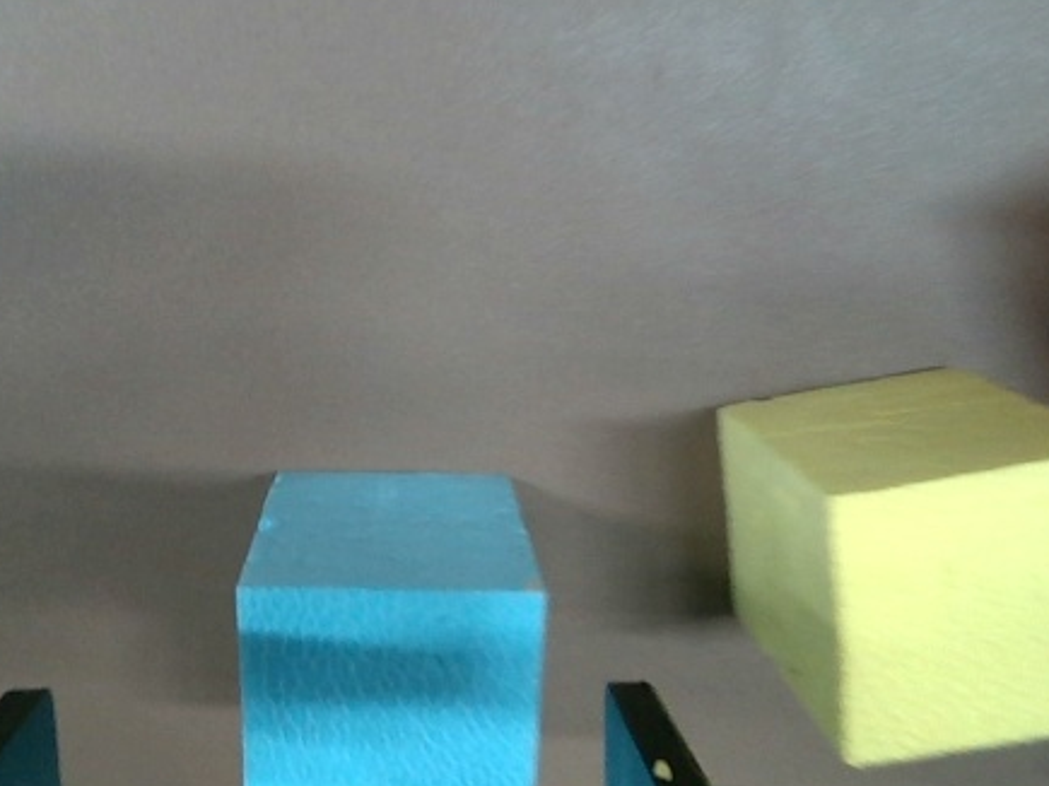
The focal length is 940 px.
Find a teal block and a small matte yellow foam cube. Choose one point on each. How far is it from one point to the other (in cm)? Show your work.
Teal block: at (391, 589), depth ≈ 17.7 cm
Small matte yellow foam cube: at (944, 536), depth ≈ 17.6 cm
Offset in the image plane ≈ 10.6 cm
Depth offset = 17.7 − 17.6 = 0.1 cm
Total distance = √(offset in the image plane² + depth offset²) = √(10.6² + 0.1²) = 10.6 cm
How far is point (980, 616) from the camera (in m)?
0.179
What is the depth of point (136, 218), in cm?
21.8
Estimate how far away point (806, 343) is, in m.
0.227
